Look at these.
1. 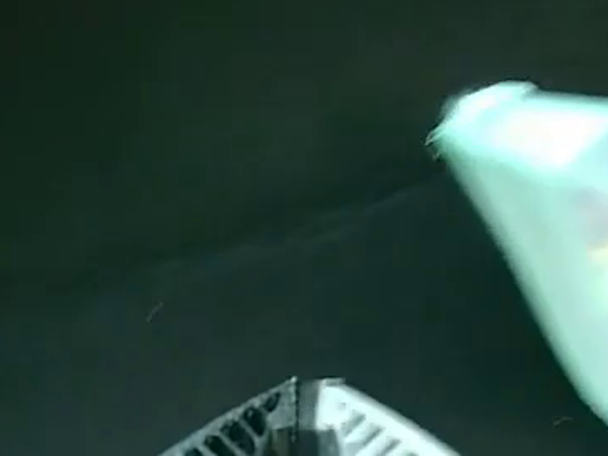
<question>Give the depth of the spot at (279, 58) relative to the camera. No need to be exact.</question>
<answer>It's 0.33 m away.</answer>
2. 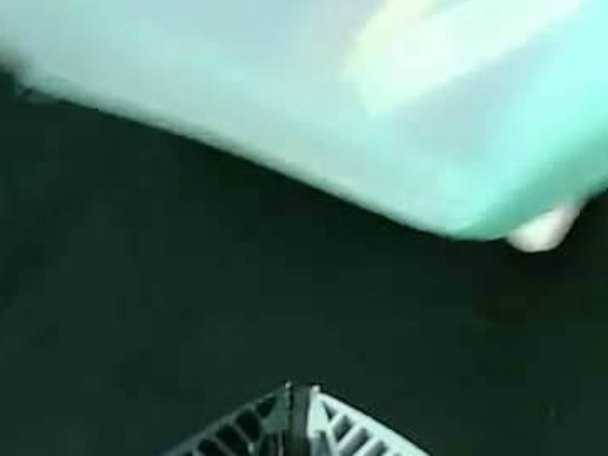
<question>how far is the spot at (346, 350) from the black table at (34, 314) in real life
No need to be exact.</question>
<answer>I'd say 0.11 m.</answer>
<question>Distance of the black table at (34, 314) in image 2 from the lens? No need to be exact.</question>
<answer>0.26 m or so.</answer>
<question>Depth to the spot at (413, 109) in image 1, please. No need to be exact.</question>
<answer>The spot at (413, 109) in image 1 sits about 0.31 m away.</answer>
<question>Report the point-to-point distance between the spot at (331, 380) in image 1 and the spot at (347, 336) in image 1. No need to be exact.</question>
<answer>It's about 0.02 m.</answer>
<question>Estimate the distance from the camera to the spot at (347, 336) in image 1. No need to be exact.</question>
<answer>Depth: 0.30 m.</answer>
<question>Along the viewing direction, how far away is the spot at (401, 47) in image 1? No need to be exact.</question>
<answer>Roughly 0.31 m.</answer>
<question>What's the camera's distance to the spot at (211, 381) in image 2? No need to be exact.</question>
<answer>0.23 m from the camera.</answer>
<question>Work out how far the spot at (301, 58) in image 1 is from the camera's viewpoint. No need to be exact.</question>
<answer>It's about 0.33 m away.</answer>
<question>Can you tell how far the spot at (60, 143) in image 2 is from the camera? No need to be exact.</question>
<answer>About 0.26 m.</answer>
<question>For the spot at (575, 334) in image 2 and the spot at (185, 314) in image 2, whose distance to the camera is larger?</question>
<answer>The farther one is the spot at (185, 314) in image 2.</answer>
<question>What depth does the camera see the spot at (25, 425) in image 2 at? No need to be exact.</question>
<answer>0.26 m.</answer>
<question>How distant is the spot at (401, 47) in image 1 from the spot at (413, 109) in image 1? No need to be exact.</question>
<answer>Somewhere around 0.03 m.</answer>
